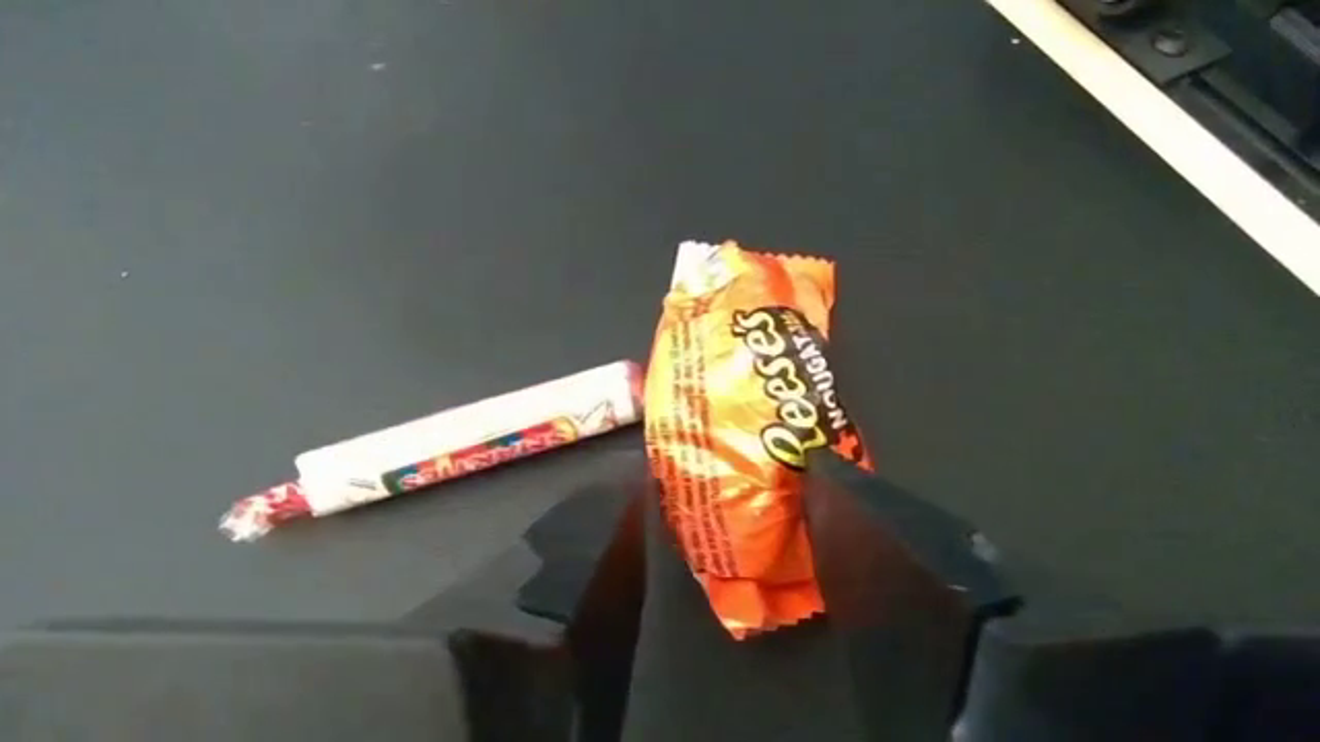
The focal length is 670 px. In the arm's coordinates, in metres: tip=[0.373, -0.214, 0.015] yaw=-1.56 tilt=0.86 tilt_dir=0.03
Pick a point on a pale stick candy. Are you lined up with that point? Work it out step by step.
Pale stick candy: pixel (465, 452)
Going straight down, the gripper lands at: (727, 494)
Error right in the image ≈ -0.048 m
Error up in the image ≈ 0.013 m
Image right, in the arm's axes = (cos(yaw), sin(yaw)) = (cos(-1.56), sin(-1.56)) = (0.011, -1.000)
Image up, in the arm's axes = (-sin(yaw), cos(yaw)) = (1.000, 0.011)
Move = error right × image right + error up × image up = -0.048 × (0.011, -1.000) + 0.013 × (1.000, 0.011) = (0.012, 0.048) m
Goal = tip + move = (0.373, -0.214) + (0.012, 0.048) = (0.385, -0.166) m
Length of the move = √(0.012² + 0.048²) = 0.049 m
Lined up (within 0.02 m)? 0.049 ≥ 0.02, so no
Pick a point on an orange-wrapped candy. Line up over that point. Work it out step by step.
Orange-wrapped candy: pixel (741, 421)
Going straight down, the gripper lands at: (727, 494)
Error right in the image ≈ 0.003 m
Error up in the image ≈ 0.010 m
Image right, in the arm's axes = (cos(yaw), sin(yaw)) = (cos(-1.56), sin(-1.56)) = (0.011, -1.000)
Image up, in the arm's axes = (-sin(yaw), cos(yaw)) = (1.000, 0.011)
Move = error right × image right + error up × image up = 0.003 × (0.011, -1.000) + 0.010 × (1.000, 0.011) = (0.010, -0.003) m
Goal = tip + move = (0.373, -0.214) + (0.010, -0.003) = (0.383, -0.217) m
Length of the move = √(0.010² + (-0.003)²) = 0.010 m
Lined up already (within 0.02 m)? 0.010 < 0.02, so yes
